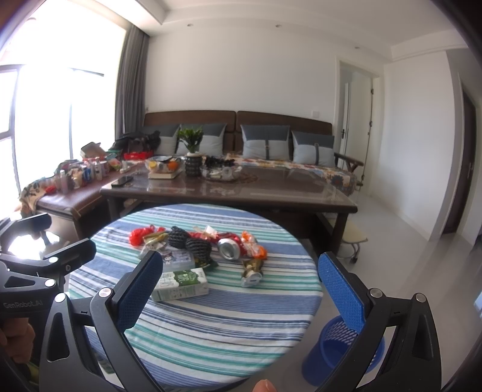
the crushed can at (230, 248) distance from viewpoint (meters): 0.44
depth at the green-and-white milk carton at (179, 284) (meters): 0.32
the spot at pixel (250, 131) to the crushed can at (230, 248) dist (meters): 1.90
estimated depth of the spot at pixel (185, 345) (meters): 0.23
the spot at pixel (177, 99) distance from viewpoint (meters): 2.15
